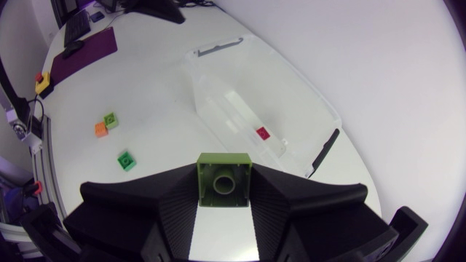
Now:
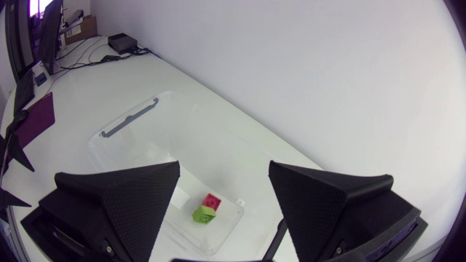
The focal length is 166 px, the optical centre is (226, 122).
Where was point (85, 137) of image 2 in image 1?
[153, 65]
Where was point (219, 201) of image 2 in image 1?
[268, 135]
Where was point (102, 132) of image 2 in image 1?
[197, 50]
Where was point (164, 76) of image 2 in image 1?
[231, 28]
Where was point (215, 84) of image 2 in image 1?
[276, 44]
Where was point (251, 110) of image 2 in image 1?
[304, 73]
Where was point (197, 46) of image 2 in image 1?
[266, 9]
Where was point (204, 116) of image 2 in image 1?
[279, 59]
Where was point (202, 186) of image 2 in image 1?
[257, 120]
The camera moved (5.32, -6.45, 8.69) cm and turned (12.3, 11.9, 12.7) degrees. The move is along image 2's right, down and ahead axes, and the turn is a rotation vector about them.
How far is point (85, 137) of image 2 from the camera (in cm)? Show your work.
In image 1: (153, 65)
Lens distortion: too large to triangulate
Depth by eye: about 34.9 cm
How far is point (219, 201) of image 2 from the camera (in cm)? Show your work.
In image 1: (268, 135)
Lens distortion: too large to triangulate
Depth by eye: about 32.1 cm
